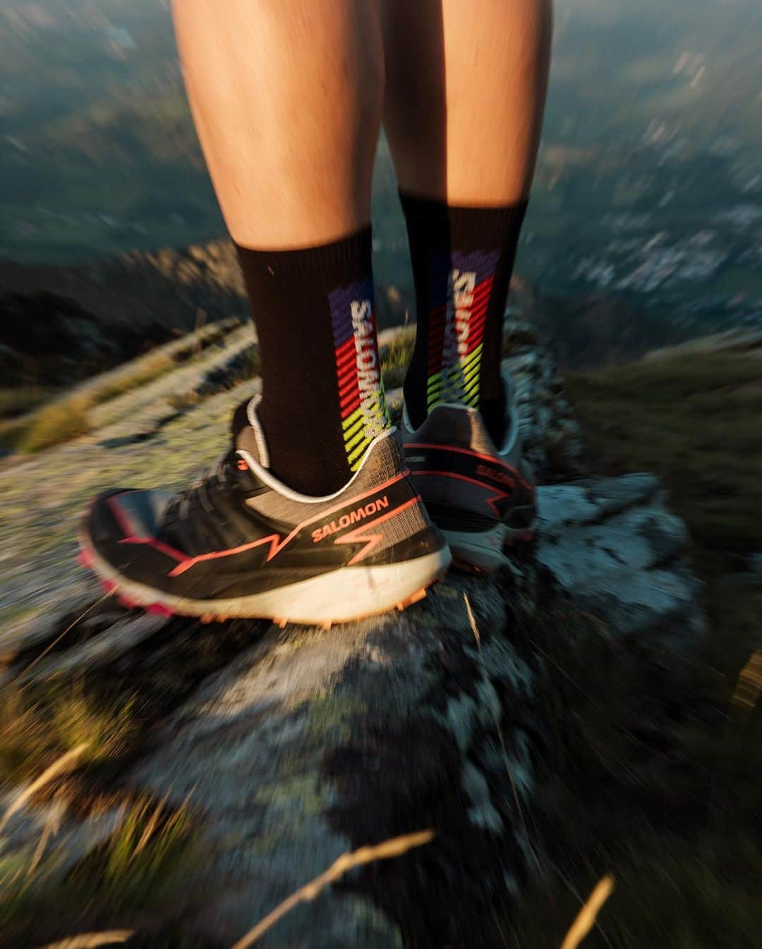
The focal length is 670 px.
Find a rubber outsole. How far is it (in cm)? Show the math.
Location: (320, 613)
Opposite edges: (106, 590), (443, 576)
Apparent size = √((443 − 106)² + (590 − 576)²) = 337 px
Physical size ≈ 27.0 cm
Depth = focal length × physical size / apparent size = 670 × 27.0 / 337 = 53.7 cm
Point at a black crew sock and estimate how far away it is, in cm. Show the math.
Location: (317, 359)
Opposite edges: (312, 247), (323, 493)
Apparent size = √((323 − 312)² + (493 − 247)²) = 246 px
Physical size ≈ 18.8 cm
Depth = focal length × physical size / apparent size = 670 × 18.8 / 246 = 51.2 cm
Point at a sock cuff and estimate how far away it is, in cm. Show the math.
Location: (314, 256)
Opposite edges: (240, 257), (372, 249)
Apparent size = √((372 − 240)² + (257 − 249)²) = 132 px
Physical size ≈ 9.2 cm
Depth = focal length × physical size / apparent size = 670 × 9.2 / 132 = 46.7 cm
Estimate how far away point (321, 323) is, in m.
0.495
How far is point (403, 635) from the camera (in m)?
0.523
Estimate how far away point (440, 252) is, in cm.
62.3
